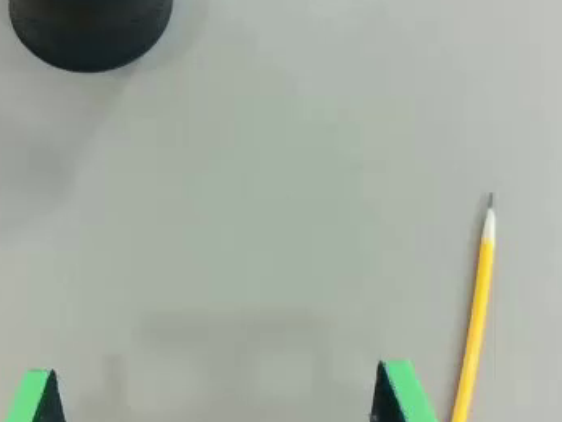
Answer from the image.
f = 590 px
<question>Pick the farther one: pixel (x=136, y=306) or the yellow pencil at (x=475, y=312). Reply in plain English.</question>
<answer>In this photo, of pixel (x=136, y=306) and the yellow pencil at (x=475, y=312), the more distant one is the yellow pencil at (x=475, y=312).</answer>
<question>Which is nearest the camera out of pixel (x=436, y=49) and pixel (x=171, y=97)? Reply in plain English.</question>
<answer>Comparing pixel (x=436, y=49) with pixel (x=171, y=97), the nearer to the camera is pixel (x=171, y=97).</answer>
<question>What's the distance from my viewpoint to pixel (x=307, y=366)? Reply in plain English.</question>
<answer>The distance between the camera and pixel (x=307, y=366) comes out to 10.8 in.</answer>
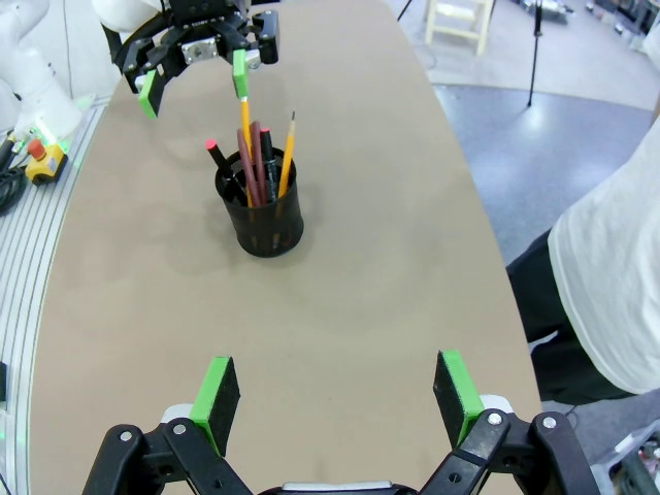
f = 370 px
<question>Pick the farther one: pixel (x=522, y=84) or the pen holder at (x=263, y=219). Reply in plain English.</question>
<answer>In this photo, of pixel (x=522, y=84) and the pen holder at (x=263, y=219), the more distant one is pixel (x=522, y=84).</answer>
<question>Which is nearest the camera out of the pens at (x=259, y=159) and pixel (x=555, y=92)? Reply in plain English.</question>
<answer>Comparing the pens at (x=259, y=159) with pixel (x=555, y=92), the nearer to the camera is the pens at (x=259, y=159).</answer>
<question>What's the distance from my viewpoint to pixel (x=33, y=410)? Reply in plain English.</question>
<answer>The distance between the camera and pixel (x=33, y=410) comes out to 13.1 in.</answer>
